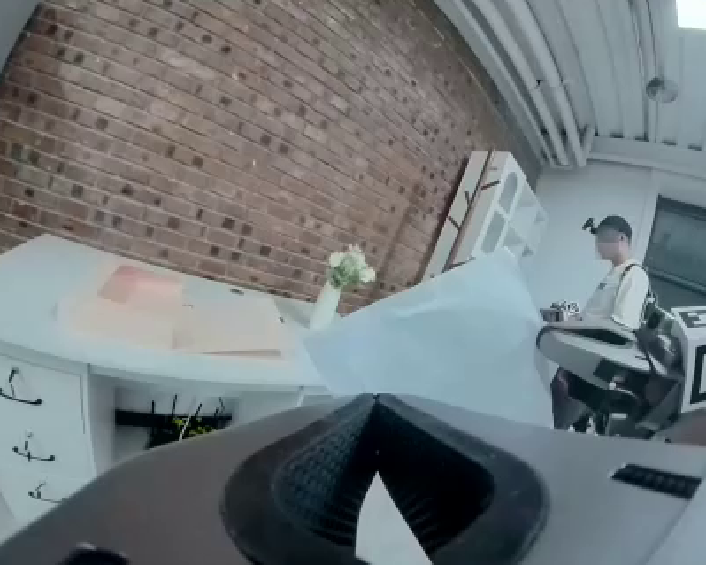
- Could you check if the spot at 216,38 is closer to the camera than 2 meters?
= Yep
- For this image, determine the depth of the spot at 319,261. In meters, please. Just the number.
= 1.258
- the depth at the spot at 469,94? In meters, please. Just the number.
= 1.415
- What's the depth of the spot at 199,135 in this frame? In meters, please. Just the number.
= 0.811
